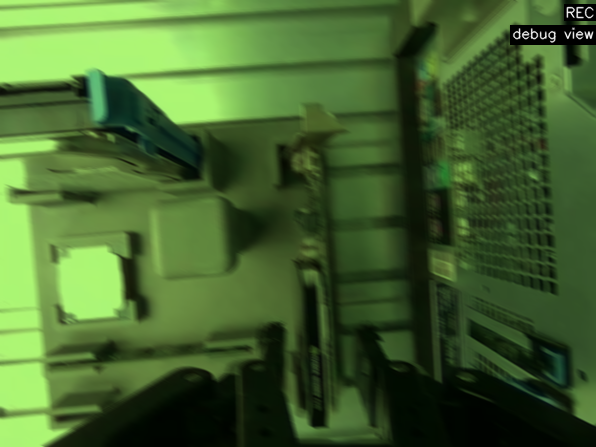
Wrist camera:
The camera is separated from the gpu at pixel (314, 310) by 0.20 metres.
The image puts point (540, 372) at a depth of 0.15 metres.
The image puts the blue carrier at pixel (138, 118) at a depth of 0.13 metres.
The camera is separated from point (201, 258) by 0.13 metres.
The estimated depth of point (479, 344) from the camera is 0.23 metres.
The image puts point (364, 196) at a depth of 0.28 metres.
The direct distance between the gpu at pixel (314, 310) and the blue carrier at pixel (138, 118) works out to 0.13 metres.
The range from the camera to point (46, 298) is 0.27 metres.
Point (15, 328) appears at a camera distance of 0.28 metres.
